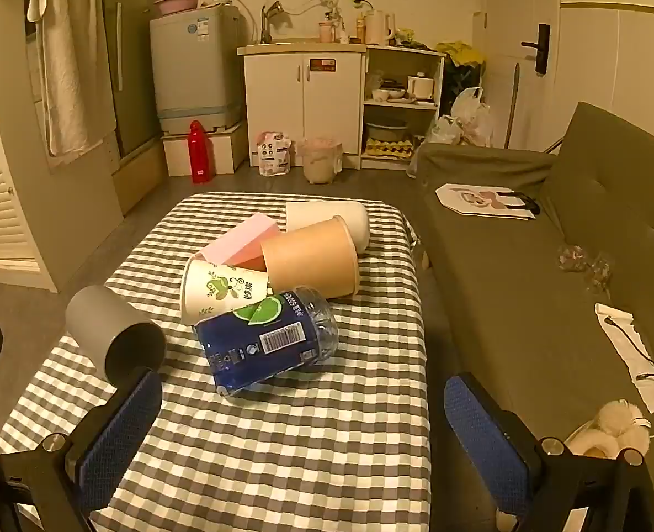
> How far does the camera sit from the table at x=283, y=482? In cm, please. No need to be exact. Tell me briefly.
Depth: 21 centimeters.
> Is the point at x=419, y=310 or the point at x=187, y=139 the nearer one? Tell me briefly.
The point at x=419, y=310 is the nearer one.
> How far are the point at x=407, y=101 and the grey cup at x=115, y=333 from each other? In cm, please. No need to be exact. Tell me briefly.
Somewhere around 212 centimeters.
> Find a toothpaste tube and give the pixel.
This image doesn't seem to have a toothpaste tube in it.
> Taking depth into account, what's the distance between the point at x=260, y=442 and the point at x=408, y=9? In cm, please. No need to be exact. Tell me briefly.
Roughly 249 centimeters in a straight line.
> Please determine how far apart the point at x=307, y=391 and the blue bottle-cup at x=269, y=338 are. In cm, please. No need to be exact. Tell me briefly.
6 centimeters
